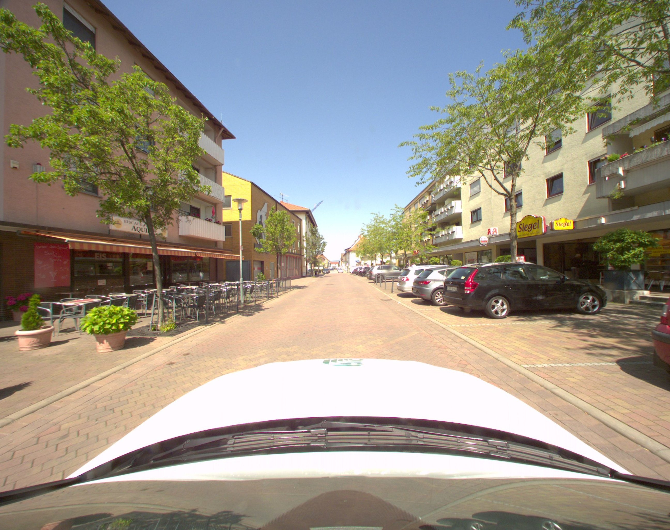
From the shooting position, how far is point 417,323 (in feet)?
22.5

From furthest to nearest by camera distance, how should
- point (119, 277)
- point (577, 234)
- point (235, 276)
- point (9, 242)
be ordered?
point (235, 276)
point (577, 234)
point (119, 277)
point (9, 242)

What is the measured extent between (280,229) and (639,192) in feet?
60.7

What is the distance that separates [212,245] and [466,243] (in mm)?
20637

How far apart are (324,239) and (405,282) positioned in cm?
3214

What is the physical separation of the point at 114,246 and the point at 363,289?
43.0ft

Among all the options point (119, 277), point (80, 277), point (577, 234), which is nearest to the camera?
point (80, 277)

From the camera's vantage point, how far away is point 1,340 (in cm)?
557

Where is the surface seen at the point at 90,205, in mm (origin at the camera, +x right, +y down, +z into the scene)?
(-10058, -2303, 10121)

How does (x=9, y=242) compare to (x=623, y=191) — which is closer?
(x=9, y=242)

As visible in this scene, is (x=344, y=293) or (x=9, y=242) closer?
(x=9, y=242)

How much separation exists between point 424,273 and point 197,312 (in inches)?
339

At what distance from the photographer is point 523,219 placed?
1465 centimetres

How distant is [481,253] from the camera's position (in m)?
24.3

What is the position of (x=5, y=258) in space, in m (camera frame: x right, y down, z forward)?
(-10.28, -0.15, 7.70)

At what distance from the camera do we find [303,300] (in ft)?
40.6

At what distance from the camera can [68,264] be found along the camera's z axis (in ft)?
30.4

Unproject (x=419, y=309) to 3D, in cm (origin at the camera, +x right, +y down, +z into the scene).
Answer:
(276, 158, 869)

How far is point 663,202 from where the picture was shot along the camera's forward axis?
8.45 meters

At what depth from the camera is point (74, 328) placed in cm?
670

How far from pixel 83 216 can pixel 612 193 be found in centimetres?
2140

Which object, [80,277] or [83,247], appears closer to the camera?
[83,247]

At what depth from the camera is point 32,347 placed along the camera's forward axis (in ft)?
16.0
